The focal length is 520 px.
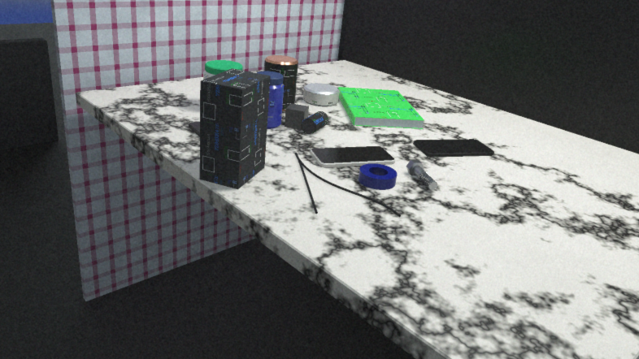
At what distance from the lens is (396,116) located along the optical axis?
113.7 centimetres

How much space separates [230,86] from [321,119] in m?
0.345

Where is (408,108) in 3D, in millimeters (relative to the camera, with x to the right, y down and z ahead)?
(205, -164, 1201)

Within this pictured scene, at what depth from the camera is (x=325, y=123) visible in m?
1.073

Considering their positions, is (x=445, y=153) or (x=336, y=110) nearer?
(x=445, y=153)

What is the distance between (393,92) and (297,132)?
0.371 m

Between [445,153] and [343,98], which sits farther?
[343,98]

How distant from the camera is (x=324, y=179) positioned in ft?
2.789

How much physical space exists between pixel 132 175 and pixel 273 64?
53.0 cm

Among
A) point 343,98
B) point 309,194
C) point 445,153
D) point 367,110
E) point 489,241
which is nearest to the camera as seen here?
point 489,241

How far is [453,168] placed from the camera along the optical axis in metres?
0.958

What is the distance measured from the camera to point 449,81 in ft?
4.676

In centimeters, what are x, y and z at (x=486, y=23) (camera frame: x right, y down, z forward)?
(41.9, -39.1, 131.1)

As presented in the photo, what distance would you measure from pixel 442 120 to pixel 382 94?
16.7 centimetres

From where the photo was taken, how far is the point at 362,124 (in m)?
1.121

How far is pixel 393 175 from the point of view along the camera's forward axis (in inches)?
33.77

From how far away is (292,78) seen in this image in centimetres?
113.2
